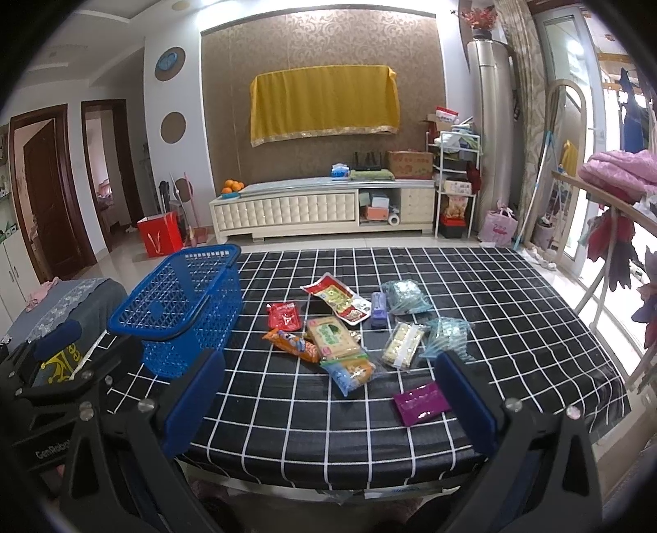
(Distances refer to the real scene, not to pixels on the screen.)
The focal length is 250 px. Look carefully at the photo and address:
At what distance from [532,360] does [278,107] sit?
6.993ft

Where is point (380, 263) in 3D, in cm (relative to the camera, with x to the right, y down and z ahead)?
(13.1, -4.0, 63.7)

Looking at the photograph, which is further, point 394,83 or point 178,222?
point 178,222

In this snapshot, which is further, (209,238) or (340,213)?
(209,238)

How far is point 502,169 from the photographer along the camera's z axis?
148.8 centimetres

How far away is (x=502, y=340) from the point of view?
370 millimetres

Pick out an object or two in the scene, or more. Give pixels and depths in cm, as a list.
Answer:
- orange packet [292,345]: 38.8 cm
- purple packet [421,402]: 28.9 cm
- green-labelled packet [335,338]: 38.3 cm

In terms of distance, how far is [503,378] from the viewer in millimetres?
302

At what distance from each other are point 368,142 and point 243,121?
42.13 inches

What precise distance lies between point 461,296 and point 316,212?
1481 millimetres

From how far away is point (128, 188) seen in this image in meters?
2.682

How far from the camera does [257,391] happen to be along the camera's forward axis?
333 millimetres

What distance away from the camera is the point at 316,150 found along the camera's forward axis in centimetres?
188.3

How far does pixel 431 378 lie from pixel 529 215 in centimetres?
198.8

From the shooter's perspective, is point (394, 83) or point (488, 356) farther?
point (394, 83)

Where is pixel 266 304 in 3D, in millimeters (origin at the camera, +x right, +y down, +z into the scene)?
(-133, 55, 518)

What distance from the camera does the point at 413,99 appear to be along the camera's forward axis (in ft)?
5.256

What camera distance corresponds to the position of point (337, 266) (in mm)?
638
